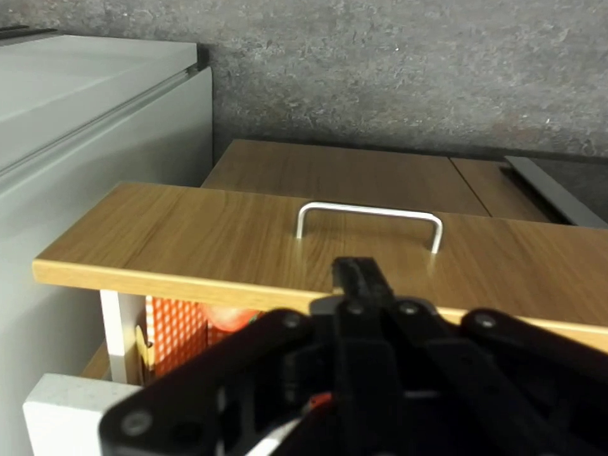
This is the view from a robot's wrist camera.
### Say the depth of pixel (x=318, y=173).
I'd estimate 0.815 m.

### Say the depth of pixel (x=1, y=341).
I'd estimate 0.394 m.

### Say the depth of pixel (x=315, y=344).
I'd estimate 0.122 m.

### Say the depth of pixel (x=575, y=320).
I'd estimate 0.291 m.

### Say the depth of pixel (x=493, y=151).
I'd estimate 1.058 m.

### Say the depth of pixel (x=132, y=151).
I'd estimate 0.653 m.

